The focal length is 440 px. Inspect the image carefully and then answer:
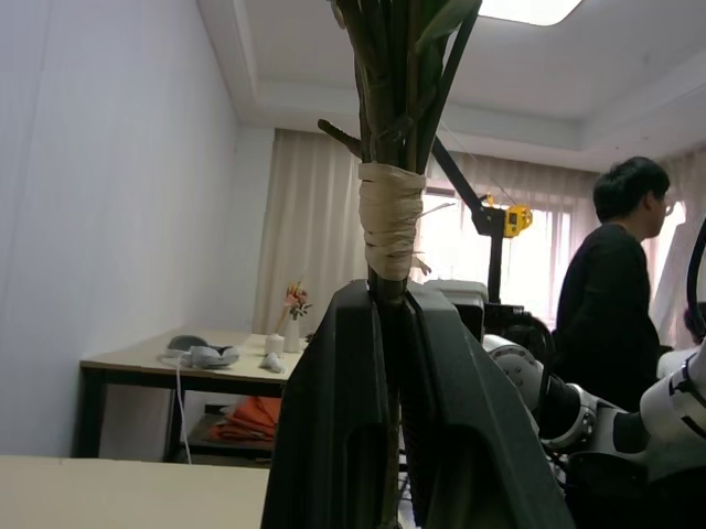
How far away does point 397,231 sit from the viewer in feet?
0.266

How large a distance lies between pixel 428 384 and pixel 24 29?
110.2 centimetres

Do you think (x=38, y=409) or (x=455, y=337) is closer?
(x=455, y=337)

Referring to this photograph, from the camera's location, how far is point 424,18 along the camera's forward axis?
7.1 centimetres

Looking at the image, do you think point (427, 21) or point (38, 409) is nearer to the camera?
point (427, 21)

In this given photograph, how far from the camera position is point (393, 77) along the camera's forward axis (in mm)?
74

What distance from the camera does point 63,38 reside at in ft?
3.034

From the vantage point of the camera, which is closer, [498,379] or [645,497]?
[498,379]

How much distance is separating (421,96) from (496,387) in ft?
0.163

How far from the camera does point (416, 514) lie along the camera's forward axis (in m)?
0.069

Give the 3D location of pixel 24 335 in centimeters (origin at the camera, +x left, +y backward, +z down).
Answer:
(67.9, -89.1, 14.5)

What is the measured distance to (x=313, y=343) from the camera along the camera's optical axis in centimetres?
7.3

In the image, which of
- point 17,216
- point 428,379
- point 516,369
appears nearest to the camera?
point 428,379

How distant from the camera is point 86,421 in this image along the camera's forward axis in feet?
3.675

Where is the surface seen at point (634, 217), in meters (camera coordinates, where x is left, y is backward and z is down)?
(-0.825, -1.257, -0.142)

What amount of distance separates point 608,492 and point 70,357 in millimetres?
1137

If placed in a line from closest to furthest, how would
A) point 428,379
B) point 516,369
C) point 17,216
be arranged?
point 428,379 < point 516,369 < point 17,216

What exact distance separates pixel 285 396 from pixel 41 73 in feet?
3.608

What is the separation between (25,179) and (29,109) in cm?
13.7

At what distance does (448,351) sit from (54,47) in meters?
1.152

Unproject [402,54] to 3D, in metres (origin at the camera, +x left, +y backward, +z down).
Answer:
(-0.008, -0.073, -0.036)

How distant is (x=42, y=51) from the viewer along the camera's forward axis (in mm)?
873

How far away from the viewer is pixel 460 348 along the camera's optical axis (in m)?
0.070
